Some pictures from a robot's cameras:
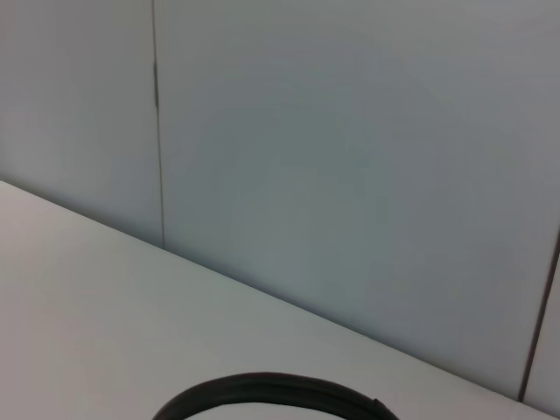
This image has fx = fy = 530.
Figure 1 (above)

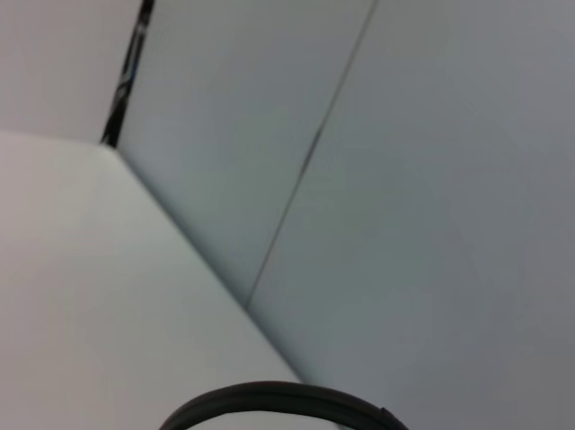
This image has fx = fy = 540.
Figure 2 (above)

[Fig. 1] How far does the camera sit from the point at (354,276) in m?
Roughly 0.466 meters.

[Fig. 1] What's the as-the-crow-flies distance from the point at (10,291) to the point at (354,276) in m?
Looks like 0.321 meters.

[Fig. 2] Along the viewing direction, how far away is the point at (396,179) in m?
Around 0.439 meters.

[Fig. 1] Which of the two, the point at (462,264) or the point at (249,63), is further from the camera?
The point at (249,63) is deeper.

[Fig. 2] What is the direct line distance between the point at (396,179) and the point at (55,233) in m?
roughly 0.366 meters

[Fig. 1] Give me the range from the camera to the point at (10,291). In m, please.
About 0.501 meters.

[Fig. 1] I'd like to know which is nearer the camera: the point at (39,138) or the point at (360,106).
It looks like the point at (360,106) is nearer.

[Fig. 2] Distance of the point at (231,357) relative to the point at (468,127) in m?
Straight line: 0.290 meters.

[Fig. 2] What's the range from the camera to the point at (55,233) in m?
Depth: 0.581 meters.

